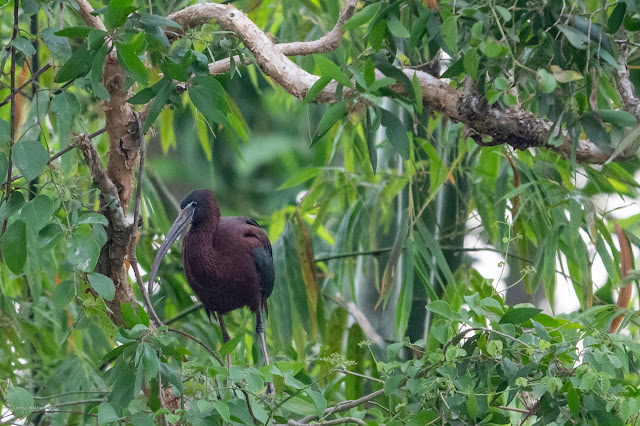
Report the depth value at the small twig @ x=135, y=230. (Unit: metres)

Roughly 1.55 m.

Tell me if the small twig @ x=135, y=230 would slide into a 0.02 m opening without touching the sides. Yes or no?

Yes.

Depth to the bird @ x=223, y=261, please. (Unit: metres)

Roughly 1.90 m.

